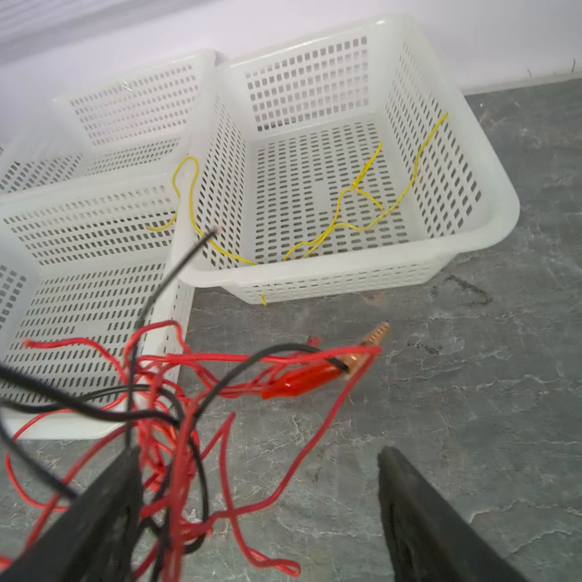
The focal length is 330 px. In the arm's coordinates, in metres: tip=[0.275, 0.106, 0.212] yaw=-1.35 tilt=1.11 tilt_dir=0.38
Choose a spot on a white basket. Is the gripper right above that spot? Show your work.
White basket: at (494, 166)
Where the gripper would land: (332, 506)
Offset right in the picture ≈ 0.156 m
Offset up in the picture ≈ 0.190 m
Picture right, in the arm's axes = (cos(yaw), sin(yaw)) = (cos(-1.35), sin(-1.35)) = (0.219, -0.976)
Picture up, in the arm's axes = (-sin(yaw), cos(yaw)) = (0.976, 0.219)
Move = offset right * picture right + offset up * picture up = 0.156 * (0.219, -0.976) + 0.190 * (0.976, 0.219) = (0.220, -0.111) m
Target = tip + move = (0.275, 0.106) + (0.220, -0.111) = (0.495, -0.005) m
Distance to move = sqrt(0.220^2 + (-0.111)^2) = 0.246 m
Lined up (within 0.02 m)? 0.246 >= 0.02, so no
